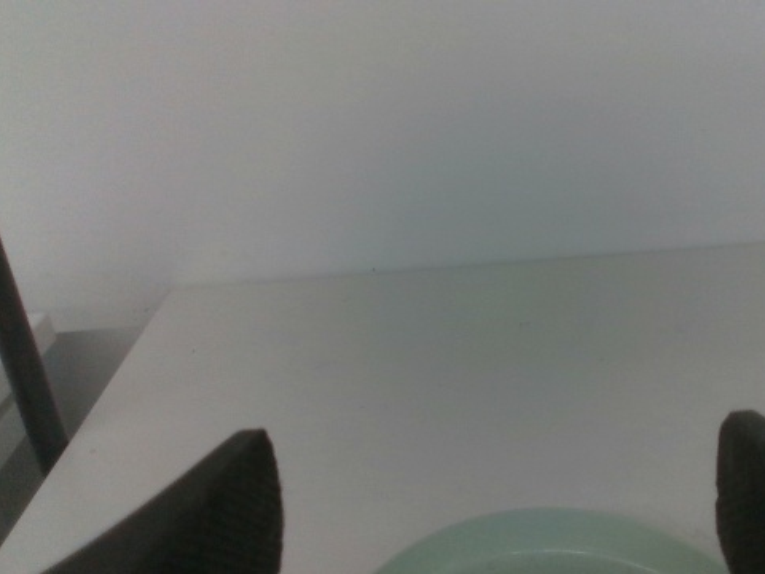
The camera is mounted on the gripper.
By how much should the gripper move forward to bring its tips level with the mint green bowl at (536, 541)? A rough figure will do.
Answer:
About 181 mm.
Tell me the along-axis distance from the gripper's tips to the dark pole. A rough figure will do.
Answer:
About 251 mm.
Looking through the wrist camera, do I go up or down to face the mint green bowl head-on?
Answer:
Down.
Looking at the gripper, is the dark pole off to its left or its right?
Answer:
Left.
